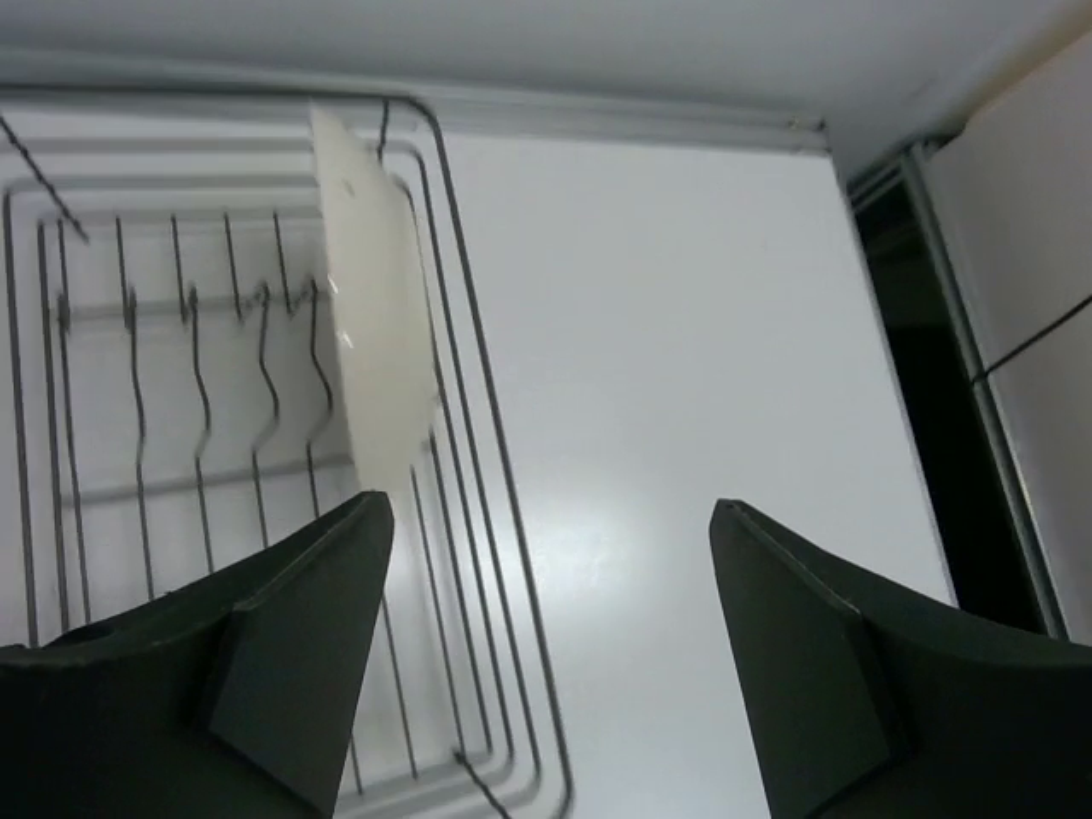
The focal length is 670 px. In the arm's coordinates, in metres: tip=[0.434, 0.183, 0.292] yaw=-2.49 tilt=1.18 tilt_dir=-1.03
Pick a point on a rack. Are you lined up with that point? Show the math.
Rack: pixel (180, 418)
Where the gripper would land if lowered vertically: (420, 591)
Error right in the image ≈ -0.150 m
Error up in the image ≈ 0.098 m
Image right, in the arm's axes = (cos(yaw), sin(yaw)) = (cos(-2.49), sin(-2.49)) = (-0.795, -0.606)
Image up, in the arm's axes = (-sin(yaw), cos(yaw)) = (0.606, -0.795)
Move = error right × image right + error up × image up = -0.150 × (-0.795, -0.606) + 0.098 × (0.606, -0.795) = (0.179, 0.013) m
New position = tip + move = (0.434, 0.183) + (0.179, 0.013) = (0.613, 0.196) m
Length of the move = √(0.179² + 0.013²) = 0.179 m
Lined up (within 0.02 m)? 0.179 ≥ 0.02, so no
